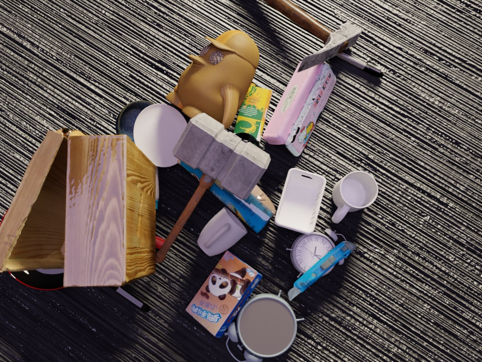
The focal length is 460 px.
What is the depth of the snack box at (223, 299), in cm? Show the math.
Edges: (246, 263), (202, 326)
Actual span across the view: about 15.6 cm
Apparent span = sqrt((246 - 202)^2 + (326 - 263)^2) = 77 px
Distance from the camera = focal length * actual span / apparent span = 460 * 15.6 / 77 = 93.2 cm
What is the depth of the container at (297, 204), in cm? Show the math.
Edges: (309, 172), (292, 230)
Actual span across the view: about 12.6 cm
Apparent span = sqrt((309 - 292)^2 + (230 - 172)^2) = 60 px
Distance from the camera = focal length * actual span / apparent span = 460 * 12.6 / 60 = 96.6 cm
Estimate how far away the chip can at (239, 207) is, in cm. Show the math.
Edges: (180, 161), (258, 232)
Actual span across the view: about 22.1 cm
Apparent span = sqrt((258 - 180)^2 + (232 - 161)^2) = 105 px
Distance from the camera = focal length * actual span / apparent span = 460 * 22.1 / 105 = 96.8 cm
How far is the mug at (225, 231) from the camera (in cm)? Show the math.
Edges: (202, 250), (237, 218)
Actual span across the view: about 9.7 cm
Apparent span = sqrt((237 - 202)^2 + (250 - 218)^2) = 47 px
Distance from the camera = focal length * actual span / apparent span = 460 * 9.7 / 47 = 94.9 cm
